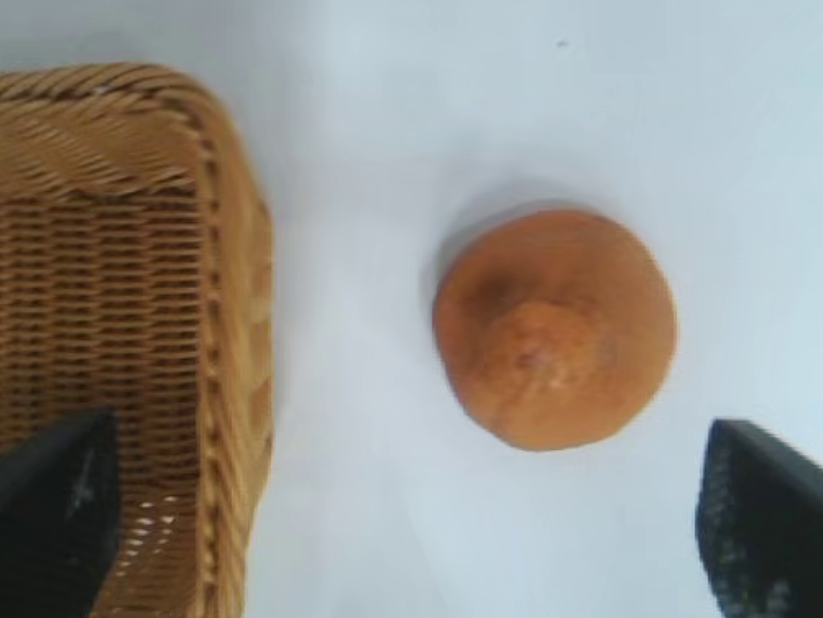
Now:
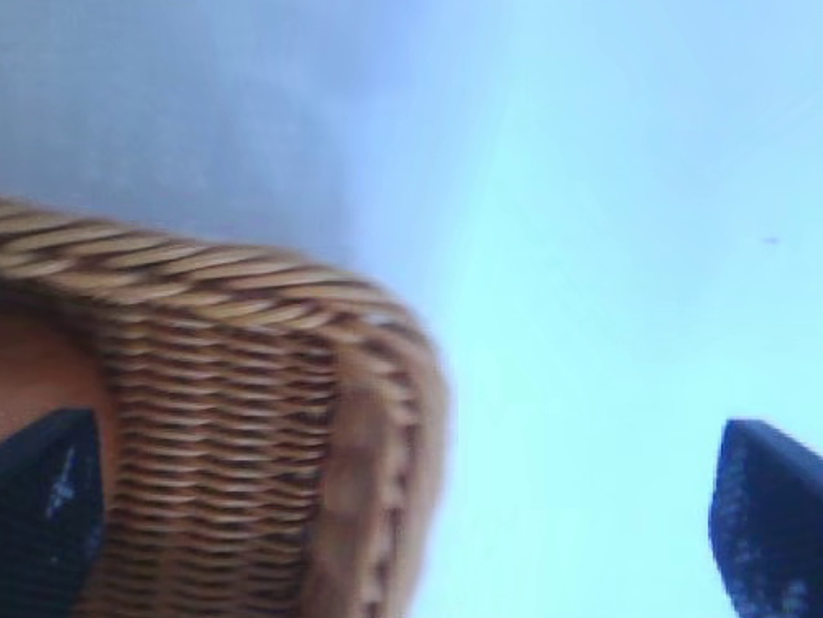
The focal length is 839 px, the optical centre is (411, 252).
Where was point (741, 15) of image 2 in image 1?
out of view
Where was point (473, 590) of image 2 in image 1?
[392, 386]
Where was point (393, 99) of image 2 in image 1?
[252, 2]
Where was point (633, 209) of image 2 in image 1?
[450, 39]
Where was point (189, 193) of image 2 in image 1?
hidden
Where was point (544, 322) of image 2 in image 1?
[401, 147]
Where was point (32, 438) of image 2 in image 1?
on the gripper
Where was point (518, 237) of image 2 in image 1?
[366, 83]
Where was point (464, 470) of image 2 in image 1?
[363, 283]
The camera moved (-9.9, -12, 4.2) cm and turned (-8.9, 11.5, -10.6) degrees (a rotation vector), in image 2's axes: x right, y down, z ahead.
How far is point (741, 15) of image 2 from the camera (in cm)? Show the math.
Same point in image 1: out of view, so can't triangulate
Depth ≈ 25.8 cm
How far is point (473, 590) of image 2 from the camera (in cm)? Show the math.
Same point in image 1: (392, 386)
Lens distortion: small
Without the rotation = (392, 386) rotated by (8.9, -11.5, 10.6) degrees = (209, 235)
Disparity in y = 235 − 590 = -355 px
Pixels from centre = 235 − 252 = -17 px
Depth = (focal length × move down − pixels from centre × move ahead) / disparity = (839 × (-12) − (-17) × 4.2) / (-355) = (-10068 − (-71.4)) / (-355) = -9996.6 / (-355) = 28.2 cm
